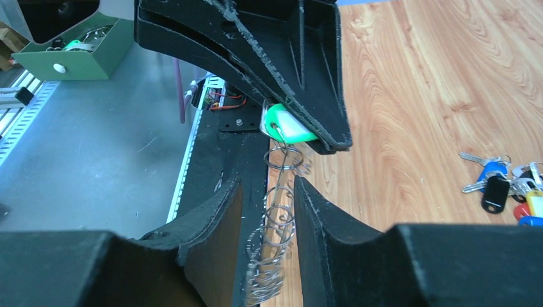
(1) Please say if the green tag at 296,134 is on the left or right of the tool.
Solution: Right, judging by the image.
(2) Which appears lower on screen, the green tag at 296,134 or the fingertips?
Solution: In the picture, the fingertips appear lower than the green tag at 296,134.
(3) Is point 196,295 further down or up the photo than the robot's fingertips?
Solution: Point 196,295 is further down in the photo.
